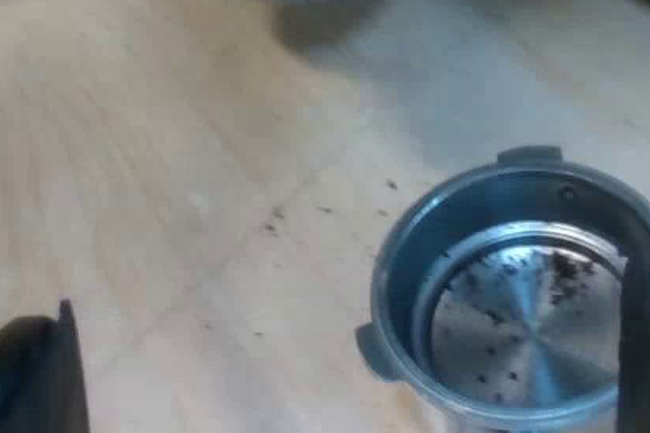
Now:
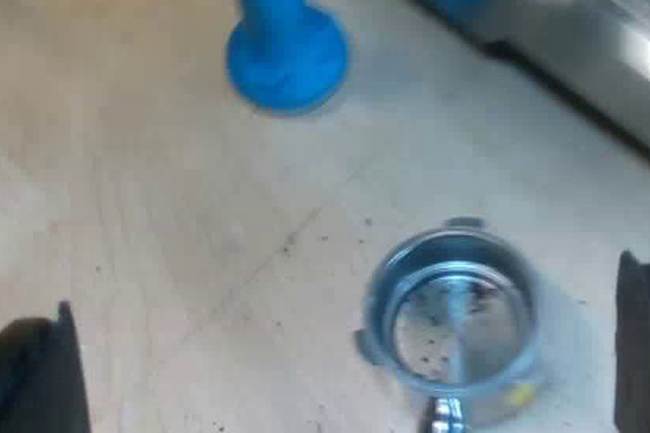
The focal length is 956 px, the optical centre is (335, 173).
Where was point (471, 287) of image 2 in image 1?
[552, 263]
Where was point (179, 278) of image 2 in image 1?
[113, 272]
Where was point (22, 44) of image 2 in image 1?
out of view
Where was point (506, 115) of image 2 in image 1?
[587, 37]
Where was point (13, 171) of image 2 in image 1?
out of view
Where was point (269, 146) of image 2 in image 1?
[248, 90]
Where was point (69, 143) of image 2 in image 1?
out of view
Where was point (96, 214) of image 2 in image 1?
out of view
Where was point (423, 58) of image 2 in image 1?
out of view
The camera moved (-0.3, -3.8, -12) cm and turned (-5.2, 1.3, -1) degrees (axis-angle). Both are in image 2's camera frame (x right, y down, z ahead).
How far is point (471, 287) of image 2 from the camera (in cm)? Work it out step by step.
In image 1: (552, 263)
Lens distortion: small
With the camera's turn undone = (552, 263) rotated by (5.2, -1.3, 1) degrees = (528, 179)
Disparity in y = 179 - 287 = -108 px
Pixels from centre = 179 - 173 = 6 px
Depth = (focal length * move down - pixels from centre * move ahead) / disparity = (956 * (-3.8) - 6 * (-12)) / (-108) = (-3632.8 - (-72)) / (-108) = -3560.8 / (-108) = 33.0 cm
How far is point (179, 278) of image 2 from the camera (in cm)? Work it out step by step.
In image 1: (113, 272)
Lens distortion: small
With the camera's turn undone = (113, 272) rotated by (5.2, -1.3, 1) degrees = (90, 181)
Disparity in y = 181 - 278 = -97 px
Pixels from centre = 181 - 173 = 8 px
Depth = (focal length * move down - pixels from centre * move ahead) / disparity = (956 * (-3.8) - 8 * (-12)) / (-97) = (-3632.8 - (-96)) / (-97) = -3536.8 / (-97) = 36.5 cm
